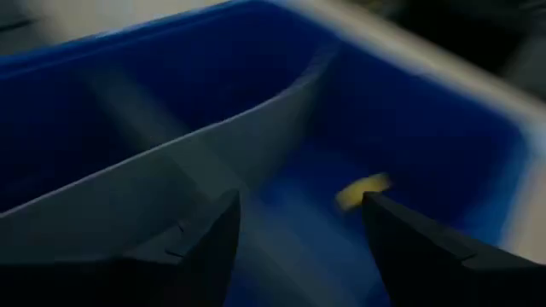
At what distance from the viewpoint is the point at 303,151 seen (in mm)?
442

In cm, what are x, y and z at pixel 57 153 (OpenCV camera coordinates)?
(-25.6, -0.1, 32.2)

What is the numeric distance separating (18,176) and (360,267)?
0.409 m

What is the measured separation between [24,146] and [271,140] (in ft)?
0.893

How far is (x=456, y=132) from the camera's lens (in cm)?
32.7

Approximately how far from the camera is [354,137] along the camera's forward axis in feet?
1.365

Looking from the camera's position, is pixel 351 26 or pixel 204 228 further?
pixel 351 26

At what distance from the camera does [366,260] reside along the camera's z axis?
1.131ft

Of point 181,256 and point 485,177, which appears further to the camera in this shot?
point 485,177

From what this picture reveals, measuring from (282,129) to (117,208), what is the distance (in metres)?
0.204

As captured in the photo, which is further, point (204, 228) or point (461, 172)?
point (461, 172)

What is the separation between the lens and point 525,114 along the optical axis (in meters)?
0.599

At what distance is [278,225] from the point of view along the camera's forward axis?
36.4 cm

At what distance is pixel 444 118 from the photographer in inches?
12.94

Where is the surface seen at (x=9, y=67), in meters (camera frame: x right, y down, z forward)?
(-0.255, -0.083, 0.264)

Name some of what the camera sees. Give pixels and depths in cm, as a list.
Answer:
- bin [444, 153]: 34.6 cm

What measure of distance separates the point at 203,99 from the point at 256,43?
0.397ft

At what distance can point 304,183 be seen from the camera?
0.405 metres
